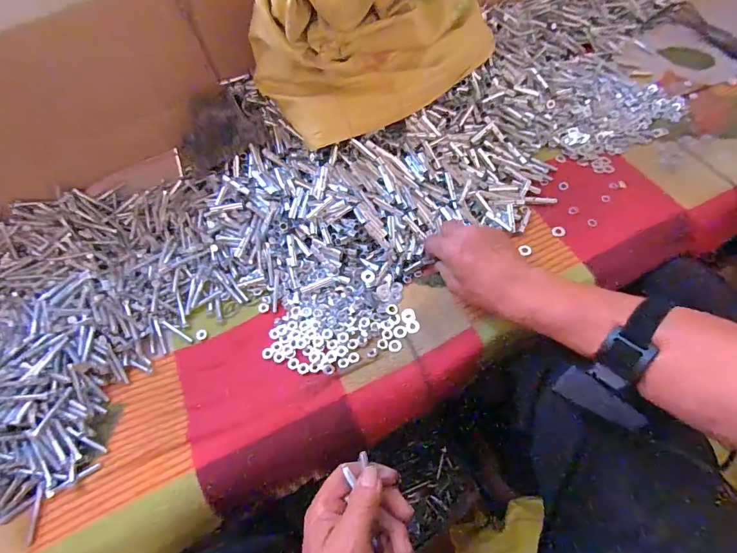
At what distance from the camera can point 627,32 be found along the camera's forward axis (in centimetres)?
73.3

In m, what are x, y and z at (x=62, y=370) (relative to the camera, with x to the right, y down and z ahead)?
(-0.360, 0.111, 0.456)

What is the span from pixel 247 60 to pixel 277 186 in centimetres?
20.0

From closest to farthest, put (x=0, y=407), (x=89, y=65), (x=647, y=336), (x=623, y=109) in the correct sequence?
(x=647, y=336)
(x=0, y=407)
(x=89, y=65)
(x=623, y=109)

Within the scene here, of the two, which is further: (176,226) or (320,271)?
(176,226)

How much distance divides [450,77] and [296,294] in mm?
382

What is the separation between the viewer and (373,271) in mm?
520

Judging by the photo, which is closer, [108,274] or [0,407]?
[0,407]

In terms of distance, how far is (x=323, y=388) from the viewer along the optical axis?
1.499ft

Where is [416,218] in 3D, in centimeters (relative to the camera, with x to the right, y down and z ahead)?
(6.7, -8.2, 54.5)

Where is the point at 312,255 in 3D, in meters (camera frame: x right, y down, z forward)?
(-0.075, -0.028, 0.521)

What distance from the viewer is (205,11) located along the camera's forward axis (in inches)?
19.77

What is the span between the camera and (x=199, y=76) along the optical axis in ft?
1.77

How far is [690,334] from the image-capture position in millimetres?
310

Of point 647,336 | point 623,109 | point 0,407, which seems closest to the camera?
point 647,336

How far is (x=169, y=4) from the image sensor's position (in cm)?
47.8

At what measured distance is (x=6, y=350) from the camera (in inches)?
17.98

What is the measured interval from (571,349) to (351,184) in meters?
0.33

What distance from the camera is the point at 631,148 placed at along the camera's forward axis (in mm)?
605

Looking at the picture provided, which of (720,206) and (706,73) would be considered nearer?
(720,206)

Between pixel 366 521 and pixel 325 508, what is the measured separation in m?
0.04

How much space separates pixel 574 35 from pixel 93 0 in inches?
29.95

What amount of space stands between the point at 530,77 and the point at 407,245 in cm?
37.0
